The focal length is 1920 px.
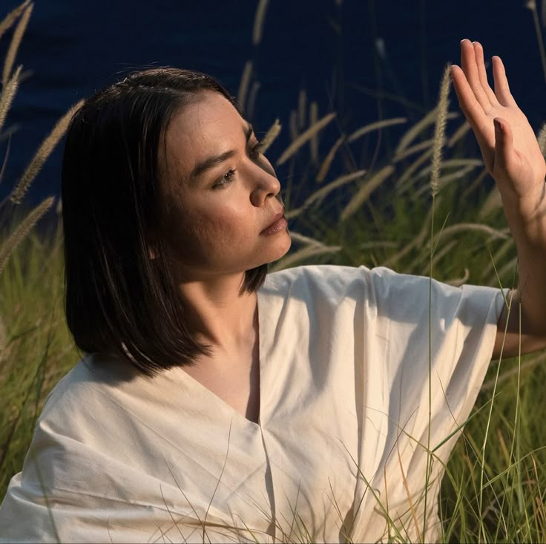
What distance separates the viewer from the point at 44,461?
3361 mm

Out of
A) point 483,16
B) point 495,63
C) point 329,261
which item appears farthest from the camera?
point 483,16

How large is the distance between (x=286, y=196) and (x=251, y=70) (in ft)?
1.20

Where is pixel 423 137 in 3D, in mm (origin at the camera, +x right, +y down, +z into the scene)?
(442, -395, 5660)

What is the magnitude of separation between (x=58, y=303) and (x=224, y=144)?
1849mm

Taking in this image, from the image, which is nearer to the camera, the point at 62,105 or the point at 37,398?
the point at 37,398

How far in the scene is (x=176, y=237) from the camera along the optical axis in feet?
11.1

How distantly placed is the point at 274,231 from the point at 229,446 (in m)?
0.39

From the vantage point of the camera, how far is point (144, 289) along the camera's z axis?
3383 millimetres

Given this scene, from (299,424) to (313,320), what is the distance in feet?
1.21

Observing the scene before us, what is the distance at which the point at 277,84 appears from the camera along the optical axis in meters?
7.30

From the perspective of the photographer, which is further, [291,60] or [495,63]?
[291,60]

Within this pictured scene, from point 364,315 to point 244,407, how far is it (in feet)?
0.98

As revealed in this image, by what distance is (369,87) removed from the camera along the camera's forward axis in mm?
6961

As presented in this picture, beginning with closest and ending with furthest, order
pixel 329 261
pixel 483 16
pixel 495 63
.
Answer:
pixel 495 63, pixel 329 261, pixel 483 16

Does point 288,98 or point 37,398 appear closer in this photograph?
point 37,398

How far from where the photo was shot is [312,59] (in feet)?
23.8

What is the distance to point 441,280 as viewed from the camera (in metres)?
4.95

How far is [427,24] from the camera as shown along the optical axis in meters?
7.04

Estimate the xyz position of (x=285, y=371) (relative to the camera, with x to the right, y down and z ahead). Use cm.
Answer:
(2, 18, 356)

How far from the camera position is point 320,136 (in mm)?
6332

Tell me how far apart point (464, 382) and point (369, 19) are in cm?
387

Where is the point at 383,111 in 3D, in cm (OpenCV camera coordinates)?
(36, -52, 625)
